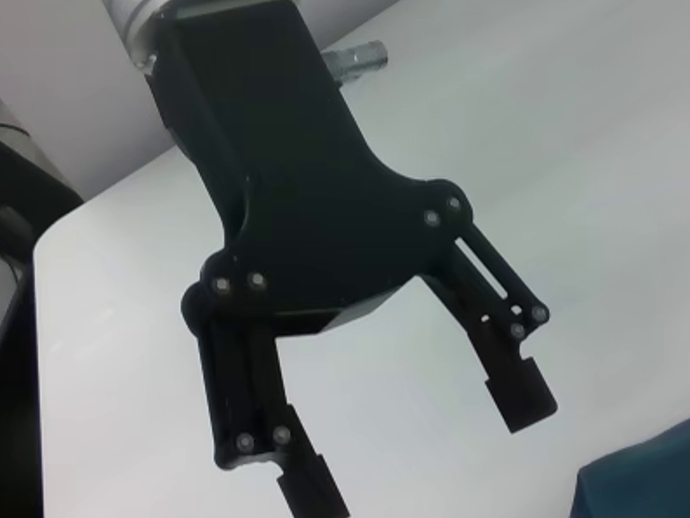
How far is the point at (595, 99) from where the picture was taken? I need it in inches.
about 23.0 inches
Let me check the distance from the point at (682, 106) to the point at (225, 292). I need it in inches.
about 14.4 inches
Could you check which is nearer to the camera, the point at (602, 141) or the point at (451, 110)?
the point at (602, 141)
Need to know if the point at (682, 106) is further from the camera than the point at (225, 292).
yes
Can you see whether the point at (131, 405) or the point at (635, 240) is farther from the camera?
the point at (131, 405)
How far is it from the point at (635, 240) over to the point at (602, 141)? I need it in inches.
about 3.4 inches
